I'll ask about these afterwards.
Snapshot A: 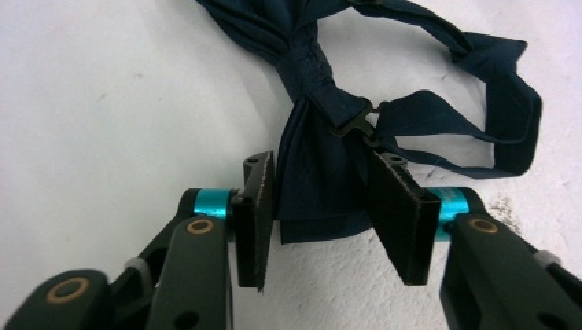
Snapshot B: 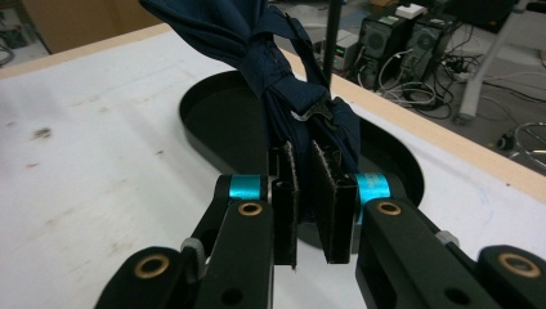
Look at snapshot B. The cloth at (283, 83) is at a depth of 11.5 centimetres.
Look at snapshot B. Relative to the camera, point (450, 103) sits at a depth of 154.1 centimetres.
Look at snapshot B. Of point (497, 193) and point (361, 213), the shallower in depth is point (361, 213).
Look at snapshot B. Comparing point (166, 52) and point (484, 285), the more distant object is point (166, 52).
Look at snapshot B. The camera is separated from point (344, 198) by 7.9 centimetres.
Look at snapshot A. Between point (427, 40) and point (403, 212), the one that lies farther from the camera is point (427, 40).
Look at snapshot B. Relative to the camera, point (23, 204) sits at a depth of 26.7 centimetres.
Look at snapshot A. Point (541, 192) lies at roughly 12.6 centimetres from the camera.
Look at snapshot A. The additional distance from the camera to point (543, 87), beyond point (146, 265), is 7.0 centimetres.
